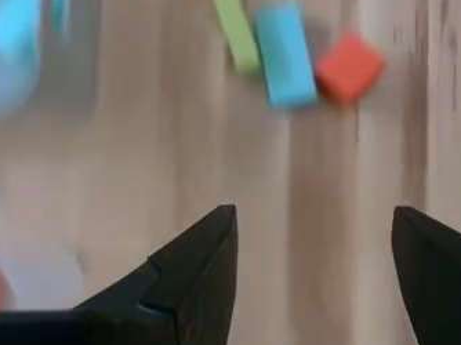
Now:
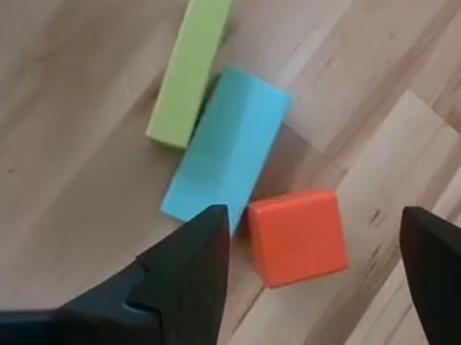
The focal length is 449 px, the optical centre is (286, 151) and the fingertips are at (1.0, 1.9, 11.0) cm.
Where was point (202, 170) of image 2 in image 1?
[278, 70]
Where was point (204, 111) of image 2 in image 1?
[259, 42]
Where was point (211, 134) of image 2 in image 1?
[270, 50]
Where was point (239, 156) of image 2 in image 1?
[292, 51]
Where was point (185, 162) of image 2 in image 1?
[267, 72]
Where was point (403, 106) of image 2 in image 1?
out of view
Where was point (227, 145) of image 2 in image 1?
[281, 50]
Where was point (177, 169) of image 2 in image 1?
[265, 78]
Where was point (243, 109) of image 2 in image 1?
[277, 27]
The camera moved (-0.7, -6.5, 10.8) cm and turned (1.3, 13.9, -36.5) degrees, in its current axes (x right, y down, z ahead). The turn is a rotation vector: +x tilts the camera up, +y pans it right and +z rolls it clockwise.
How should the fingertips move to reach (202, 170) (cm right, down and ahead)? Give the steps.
Same point in image 1: (278, 70)
Lens distortion: small
Without the rotation = (278, 70) rotated by (-1.3, -13.9, 36.5) degrees = (223, 56)
Parallax in y = 56 - 170 = -114 px
Pixels from centre = 56 - 151 = -95 px
Depth = (focal length · move down - pixels from centre · move ahead) / parallax = (449 · (-6.5) - (-95) · 10.8) / (-114) = (-2918.5 - (-1026)) / (-114) = -1892.5 / (-114) = 16.6 cm
Right of the camera = (x - centre x) · depth / focal length = (202 - 286) · 16.6 / 449 = -3.1 cm
Down from the camera = (y - centre y) · depth / focal length = (170 - 151) · 16.6 / 449 = 0.7 cm
From the fingertips = (right, down, depth) - fingertips = (-3.1, 0.7, 16.6) - (1.0, 1.9, 11.0) = (-4.1, -1.2, 5.6) cm
Is that point where the fingertips would close? no
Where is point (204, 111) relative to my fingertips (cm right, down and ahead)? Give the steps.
Same point in image 1: (259, 42)
Lens distortion: small
Without the rotation = (259, 42) rotated by (-1.3, -13.9, 36.5) degrees = (224, 21)
Parallax in y = 21 - 111 = -90 px
Pixels from centre = 21 - 151 = -130 px
Depth = (focal length · move down - pixels from centre · move ahead) / parallax = (449 · (-6.5) - (-130) · 10.8) / (-90) = (-2918.5 - (-1404)) / (-90) = -1514.5 / (-90) = 16.8 cm
Right of the camera = (x - centre x) · depth / focal length = (204 - 286) · 16.8 / 449 = -3.1 cm
Down from the camera = (y - centre y) · depth / focal length = (111 - 151) · 16.8 / 449 = -1.5 cm
From the fingertips = (right, down, depth) - fingertips = (-3.1, -1.5, 16.8) - (1.0, 1.9, 11.0) = (-4.1, -3.4, 5.8) cm
Is that point where the fingertips would close? no
